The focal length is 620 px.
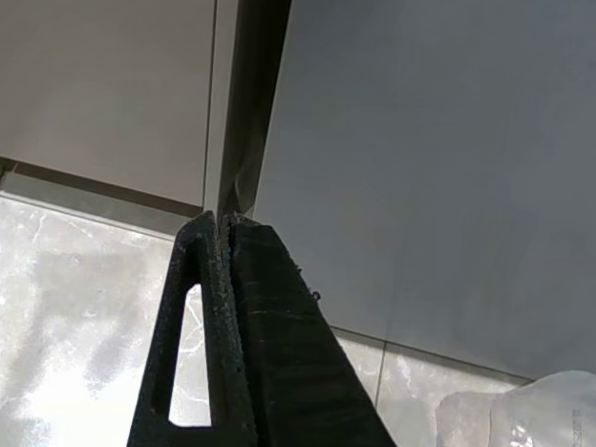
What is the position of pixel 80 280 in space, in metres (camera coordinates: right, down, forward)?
(-0.249, 0.065, 0.673)

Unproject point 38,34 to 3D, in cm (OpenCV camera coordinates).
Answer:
(-21.7, -15.9, 49.3)

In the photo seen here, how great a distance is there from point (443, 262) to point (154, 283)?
33.3 cm

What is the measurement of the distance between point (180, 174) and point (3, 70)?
19.3 cm

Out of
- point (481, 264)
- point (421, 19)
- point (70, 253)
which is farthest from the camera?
point (70, 253)

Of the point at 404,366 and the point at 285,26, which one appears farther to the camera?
the point at 404,366

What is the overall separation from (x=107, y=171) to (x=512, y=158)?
39.8 centimetres

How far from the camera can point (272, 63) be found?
1.344 ft

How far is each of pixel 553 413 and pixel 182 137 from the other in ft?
1.308

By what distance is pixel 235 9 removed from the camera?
17.59 inches

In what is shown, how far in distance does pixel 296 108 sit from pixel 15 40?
0.270 metres

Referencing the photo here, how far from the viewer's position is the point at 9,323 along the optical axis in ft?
2.094

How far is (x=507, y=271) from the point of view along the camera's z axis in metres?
0.500

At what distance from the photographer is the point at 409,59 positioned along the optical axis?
0.365 metres

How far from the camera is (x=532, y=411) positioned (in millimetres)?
566

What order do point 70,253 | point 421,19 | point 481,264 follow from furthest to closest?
1. point 70,253
2. point 481,264
3. point 421,19

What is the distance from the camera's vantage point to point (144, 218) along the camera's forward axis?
0.703 m

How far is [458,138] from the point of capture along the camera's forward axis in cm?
40.4

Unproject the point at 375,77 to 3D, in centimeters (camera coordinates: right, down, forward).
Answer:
(4.3, -8.5, 38.0)

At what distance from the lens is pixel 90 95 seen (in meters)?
0.543

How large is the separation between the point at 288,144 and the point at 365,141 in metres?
0.053

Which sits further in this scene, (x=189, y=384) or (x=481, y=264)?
(x=189, y=384)
